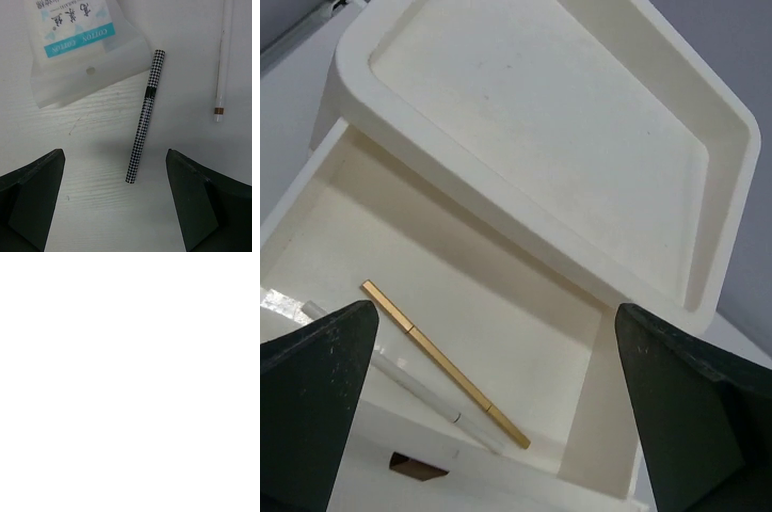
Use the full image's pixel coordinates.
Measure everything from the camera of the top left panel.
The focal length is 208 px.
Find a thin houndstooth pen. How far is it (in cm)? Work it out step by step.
Position in the image: (145, 116)
Opposite edges: (129, 183), (160, 50)
Apparent span = sqrt((160 - 129)**2 + (183 - 50)**2) = 137 px
Physical span ~ 13.0 cm
Distance from the camera = focal length * physical span / apparent span = 208 * 13.0 / 137 = 19.7 cm
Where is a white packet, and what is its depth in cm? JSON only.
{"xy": [80, 47], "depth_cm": 17.3}
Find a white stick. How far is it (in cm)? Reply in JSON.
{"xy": [221, 57], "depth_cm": 18.7}
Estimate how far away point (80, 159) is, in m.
0.211
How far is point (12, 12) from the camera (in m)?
0.211
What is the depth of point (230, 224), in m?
0.065
